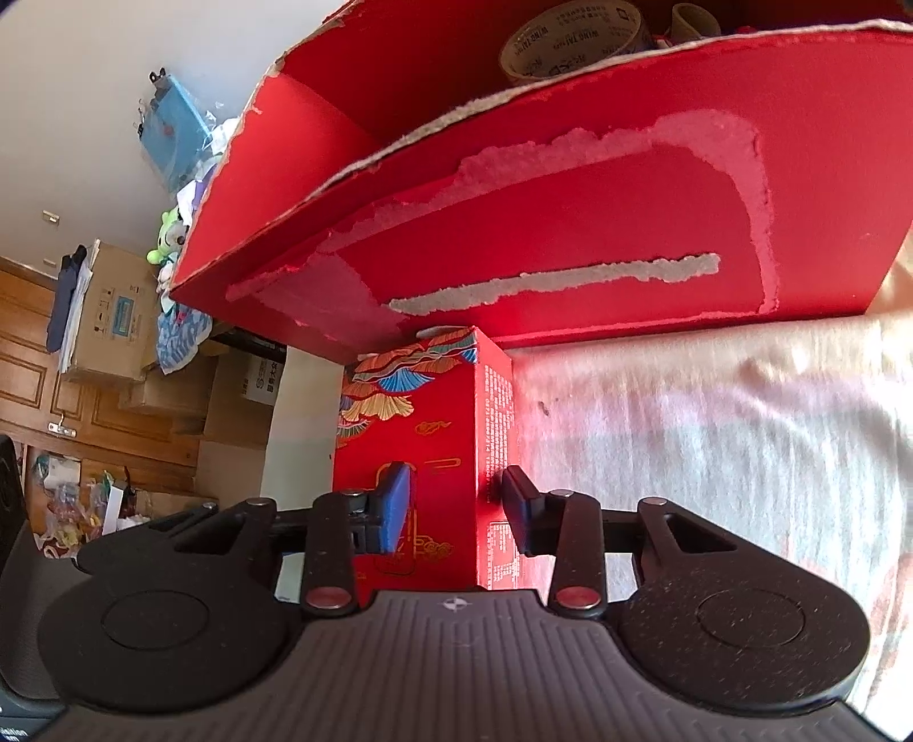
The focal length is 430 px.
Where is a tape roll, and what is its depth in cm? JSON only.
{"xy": [569, 37], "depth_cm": 18.8}
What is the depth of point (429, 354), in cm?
17.7
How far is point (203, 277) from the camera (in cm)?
15.0
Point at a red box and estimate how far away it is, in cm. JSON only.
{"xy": [432, 405], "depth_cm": 16.7}
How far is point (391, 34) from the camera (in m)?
0.203
